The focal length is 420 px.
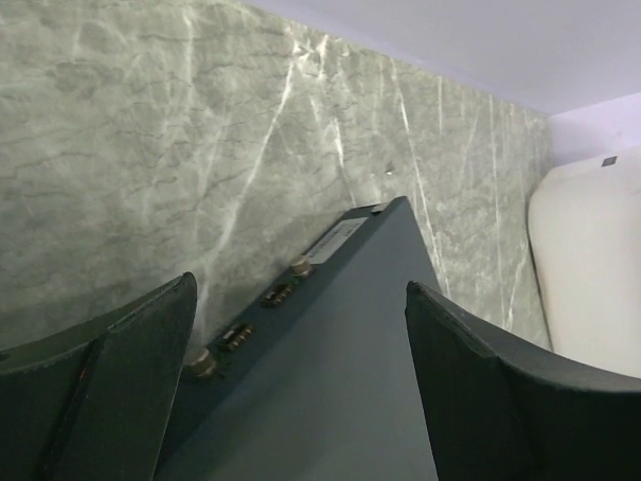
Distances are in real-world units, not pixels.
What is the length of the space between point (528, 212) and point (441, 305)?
21.27 inches

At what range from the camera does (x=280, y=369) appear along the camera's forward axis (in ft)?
0.53

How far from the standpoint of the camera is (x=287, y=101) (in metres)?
0.24

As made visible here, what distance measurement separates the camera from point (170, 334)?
123 millimetres

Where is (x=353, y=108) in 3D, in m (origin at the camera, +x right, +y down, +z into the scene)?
(0.023, -0.092, 0.290)

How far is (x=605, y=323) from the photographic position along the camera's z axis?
1.796 feet

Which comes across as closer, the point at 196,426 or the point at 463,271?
the point at 196,426

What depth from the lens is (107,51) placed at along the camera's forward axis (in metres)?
0.16

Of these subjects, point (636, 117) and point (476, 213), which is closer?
point (476, 213)

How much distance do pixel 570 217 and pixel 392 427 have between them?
0.45 metres

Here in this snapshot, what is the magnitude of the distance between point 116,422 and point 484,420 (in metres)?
0.08

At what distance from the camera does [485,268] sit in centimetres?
45.3

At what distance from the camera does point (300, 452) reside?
165mm

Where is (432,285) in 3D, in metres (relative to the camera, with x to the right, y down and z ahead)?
(0.070, 0.028, 0.259)

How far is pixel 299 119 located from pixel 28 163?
0.15 metres

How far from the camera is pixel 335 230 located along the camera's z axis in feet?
0.81

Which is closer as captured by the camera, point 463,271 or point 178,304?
point 178,304

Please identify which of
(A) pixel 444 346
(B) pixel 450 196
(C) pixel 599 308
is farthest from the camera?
(C) pixel 599 308

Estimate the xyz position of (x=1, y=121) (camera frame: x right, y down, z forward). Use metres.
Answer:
(-0.106, -0.040, 0.135)

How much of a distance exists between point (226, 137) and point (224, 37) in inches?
2.06

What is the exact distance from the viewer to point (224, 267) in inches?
7.75

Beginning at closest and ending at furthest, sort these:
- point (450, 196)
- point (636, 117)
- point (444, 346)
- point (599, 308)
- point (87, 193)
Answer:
point (444, 346) → point (87, 193) → point (450, 196) → point (599, 308) → point (636, 117)

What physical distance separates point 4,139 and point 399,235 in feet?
0.60
